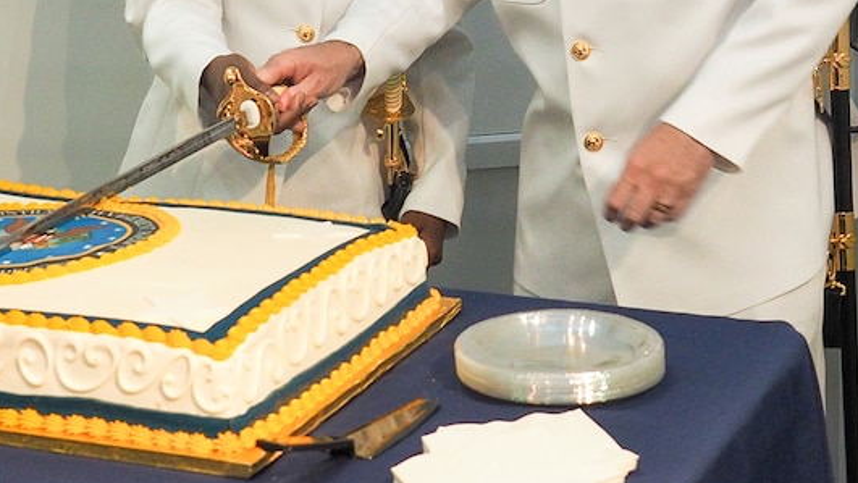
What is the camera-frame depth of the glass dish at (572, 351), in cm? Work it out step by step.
Opposite edges: (454, 356), (665, 356)
Actual size parallel to the image plane ~ 19.0 cm
Size in the image = 665 - 454 = 211 px
Focal length ~ 1700 px
Depth = focal length * actual size / size in the image = 1700 * 19.0 / 211 = 153.1 cm
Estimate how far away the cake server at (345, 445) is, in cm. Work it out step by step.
Opposite edges: (265, 451), (438, 404)
Actual size parallel to the image plane ~ 14.6 cm
Size in the image = sqrt((438 - 265)**2 + (451 - 404)**2) = 179 px
Depth = focal length * actual size / size in the image = 1700 * 14.6 / 179 = 138.7 cm
